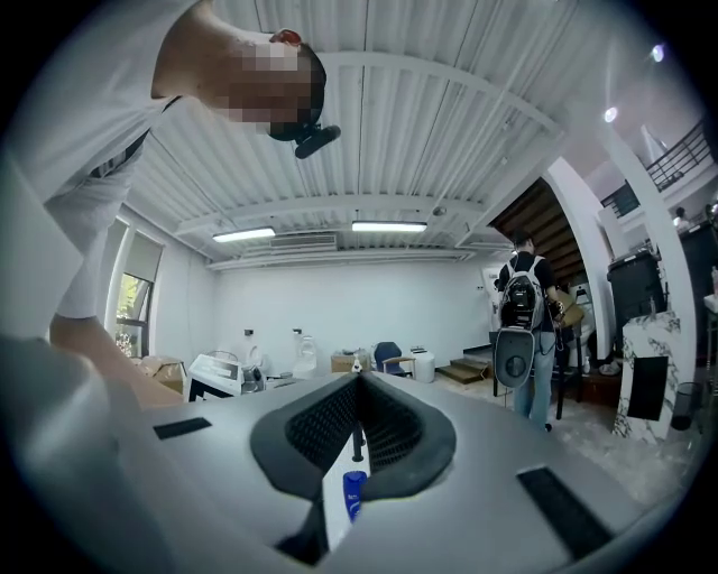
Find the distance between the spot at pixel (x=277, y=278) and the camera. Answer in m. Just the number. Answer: 3.64
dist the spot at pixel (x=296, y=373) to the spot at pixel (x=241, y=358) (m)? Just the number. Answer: 1.70
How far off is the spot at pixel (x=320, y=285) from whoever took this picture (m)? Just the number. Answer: 3.64
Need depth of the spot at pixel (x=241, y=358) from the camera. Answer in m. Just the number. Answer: 3.17
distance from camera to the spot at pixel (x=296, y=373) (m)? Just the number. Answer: 2.56
